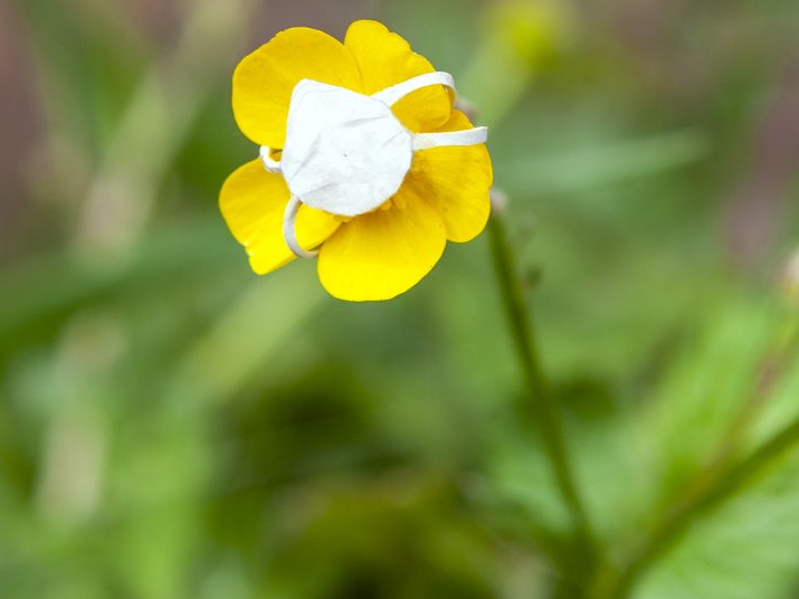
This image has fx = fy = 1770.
Work out whether the spot at <585, 448> or the white face mask located at <351, 148> is the more distant one. Answer in a sentence. -> Between the spot at <585, 448> and the white face mask located at <351, 148>, the more distant from the lens is the spot at <585, 448>.
In the actual world, the white face mask located at <351, 148> is how far from the flower stem located at <539, 381>? Measure in meters. A rough figure will do. Answer in a sentence. -> The vector from the white face mask located at <351, 148> to the flower stem located at <539, 381> has a length of 0.04 metres.
closest to cam between the spot at <361, 183> and the flower stem located at <539, 381>? Answer in a sentence. -> Of the spot at <361, 183> and the flower stem located at <539, 381>, nearest the camera position is the spot at <361, 183>.
What's the distance from my viewpoint to the spot at <370, 285>? Measure in meters. A rough figure will do. Tell me briefly. -> The depth of the spot at <370, 285> is 0.13 metres.
I'd like to know the distance between the spot at <370, 285> and the spot at <585, 448>. Measure in meters. A rough figure will do. Answer in a sentence. -> Going straight from the spot at <370, 285> to the spot at <585, 448> covers 0.07 metres.
What's the z-distance of the spot at <339, 129> from the camera? Measure in meters. A rough figure will do. Answer in a sentence. -> The photo places the spot at <339, 129> at a depth of 0.13 metres.
